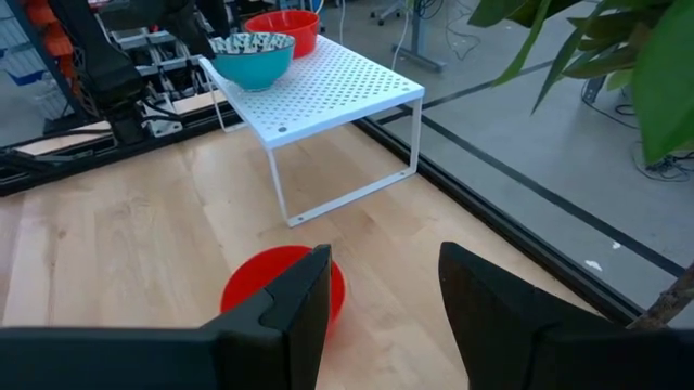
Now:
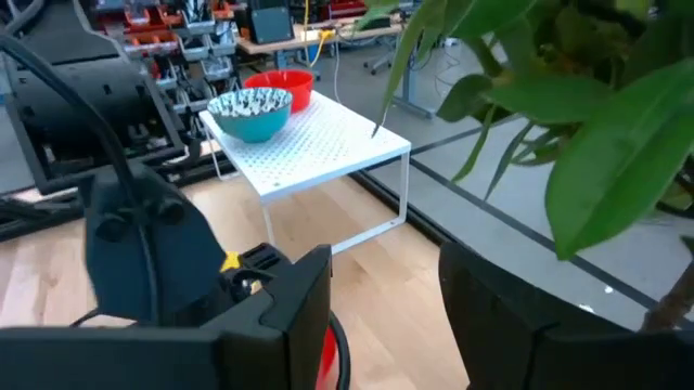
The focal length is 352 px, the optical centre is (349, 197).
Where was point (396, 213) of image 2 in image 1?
[407, 164]
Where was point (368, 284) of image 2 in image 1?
[377, 234]
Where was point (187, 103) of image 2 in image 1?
[187, 56]
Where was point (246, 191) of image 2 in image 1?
[252, 142]
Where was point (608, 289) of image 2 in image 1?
[616, 245]
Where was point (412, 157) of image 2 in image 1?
[423, 111]
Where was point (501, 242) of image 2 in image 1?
[510, 198]
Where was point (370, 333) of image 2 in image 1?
[380, 282]
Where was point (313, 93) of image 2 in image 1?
[319, 37]
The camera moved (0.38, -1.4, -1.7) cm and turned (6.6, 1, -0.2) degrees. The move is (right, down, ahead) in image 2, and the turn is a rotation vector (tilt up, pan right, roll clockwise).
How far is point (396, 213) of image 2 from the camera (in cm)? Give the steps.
Same point in image 1: (407, 164)
Lens distortion: small
Corrected for the turn = (407, 164) rotated by (-6.6, -1, 0.2) degrees = (401, 205)
Parallax in y = 205 - 213 = -8 px, too small to triangulate
Depth by eye ≈ 57.4 cm
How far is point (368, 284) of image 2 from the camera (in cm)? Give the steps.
Same point in image 1: (377, 234)
Lens distortion: small
Corrected for the turn = (377, 234) rotated by (-6.6, -1, 0.2) degrees = (371, 276)
Parallax in y = 276 - 284 = -8 px, too small to triangulate
Depth by eye ≈ 45.6 cm
